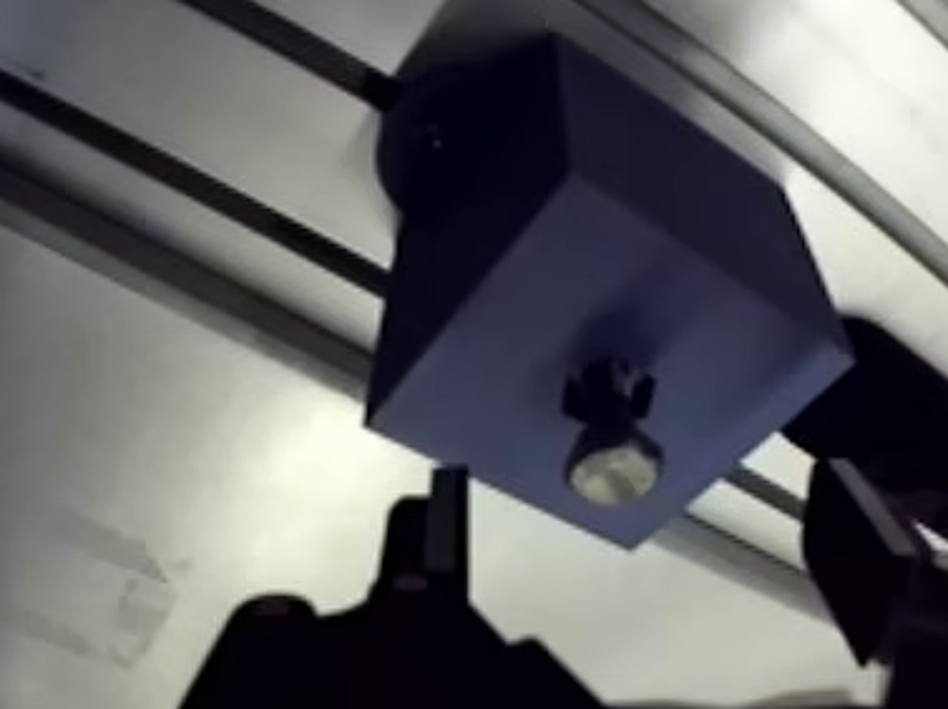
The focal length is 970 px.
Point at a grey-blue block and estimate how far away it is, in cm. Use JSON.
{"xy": [594, 290], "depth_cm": 17.9}
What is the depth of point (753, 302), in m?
0.180
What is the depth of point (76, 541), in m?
0.331
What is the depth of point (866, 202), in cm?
24.9
